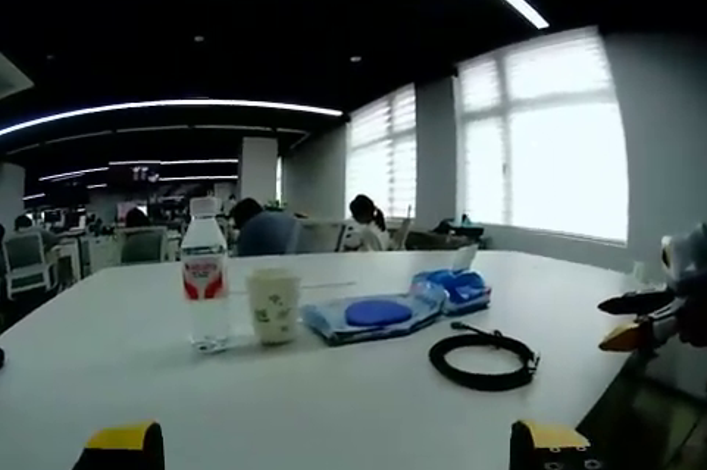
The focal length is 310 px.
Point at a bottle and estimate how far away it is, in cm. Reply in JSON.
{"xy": [205, 254], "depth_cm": 31.3}
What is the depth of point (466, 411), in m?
0.236
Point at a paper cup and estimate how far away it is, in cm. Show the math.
Pixel: (272, 288)
Endpoints: (250, 306), (297, 306)
Size in pixels = 297 − 250 = 47 px
True size ≈ 5.7 cm
Distance from the camera = focal length × true size / size in pixels = 310 × 5.7 / 47 = 37.6 cm
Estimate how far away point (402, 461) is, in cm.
18.3
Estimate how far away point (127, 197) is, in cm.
290.6
